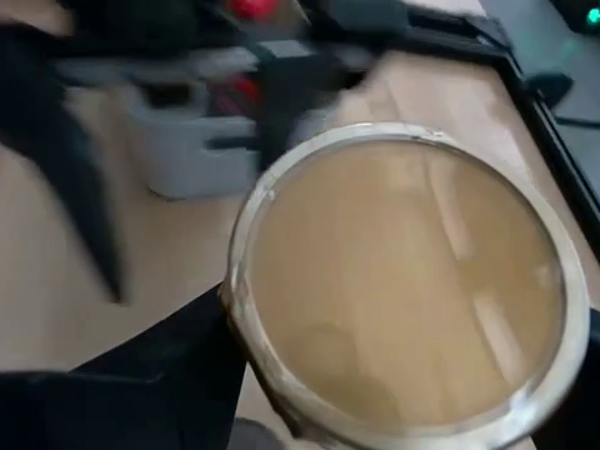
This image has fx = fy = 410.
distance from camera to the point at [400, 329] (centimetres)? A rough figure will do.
Depth: 6 cm.

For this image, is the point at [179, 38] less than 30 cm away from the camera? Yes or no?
Yes

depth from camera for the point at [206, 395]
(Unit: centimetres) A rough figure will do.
Roughly 7 cm.

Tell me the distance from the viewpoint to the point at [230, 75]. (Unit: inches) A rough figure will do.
Roughly 6 in.

